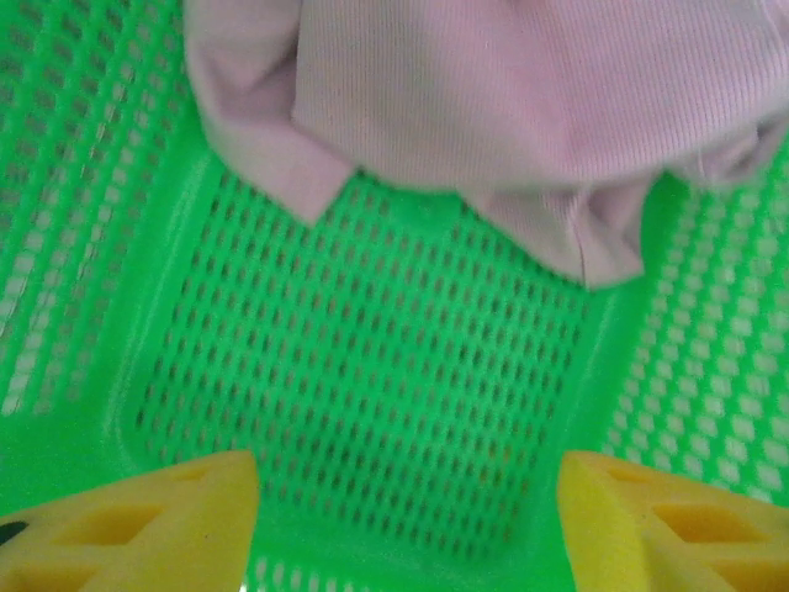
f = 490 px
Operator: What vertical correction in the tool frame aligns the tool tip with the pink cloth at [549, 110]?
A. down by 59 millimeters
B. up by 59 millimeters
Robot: B
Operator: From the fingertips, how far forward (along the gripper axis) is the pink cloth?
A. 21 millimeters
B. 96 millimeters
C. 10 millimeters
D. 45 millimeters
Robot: B
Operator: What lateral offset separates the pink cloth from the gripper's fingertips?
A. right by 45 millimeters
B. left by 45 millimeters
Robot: A
